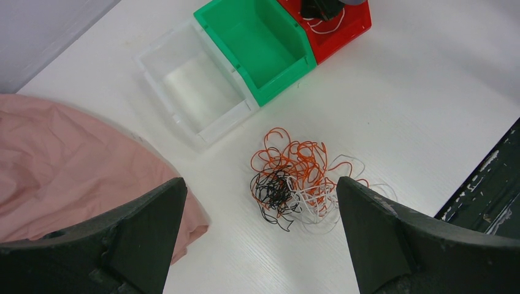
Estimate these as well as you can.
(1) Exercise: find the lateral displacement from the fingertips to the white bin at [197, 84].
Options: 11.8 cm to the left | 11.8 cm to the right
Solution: 11.8 cm to the left
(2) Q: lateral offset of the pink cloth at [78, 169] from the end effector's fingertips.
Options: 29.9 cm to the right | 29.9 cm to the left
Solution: 29.9 cm to the left
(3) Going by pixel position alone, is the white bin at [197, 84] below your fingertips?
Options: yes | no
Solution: no
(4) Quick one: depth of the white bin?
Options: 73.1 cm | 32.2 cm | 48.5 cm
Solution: 48.5 cm
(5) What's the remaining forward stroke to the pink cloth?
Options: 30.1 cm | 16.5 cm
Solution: 16.5 cm
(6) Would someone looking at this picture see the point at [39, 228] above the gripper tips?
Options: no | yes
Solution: no
